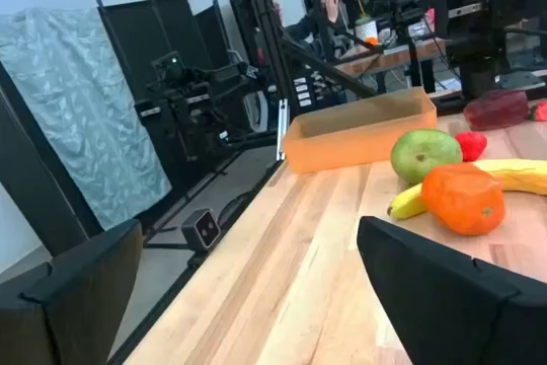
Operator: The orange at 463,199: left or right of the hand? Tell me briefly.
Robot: Right, that's it.
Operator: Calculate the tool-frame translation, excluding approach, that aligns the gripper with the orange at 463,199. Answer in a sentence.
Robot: The gripper should go 8.3 inches right and 2.7 inches down.
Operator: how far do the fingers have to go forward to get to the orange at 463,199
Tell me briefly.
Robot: About 7.3 inches.
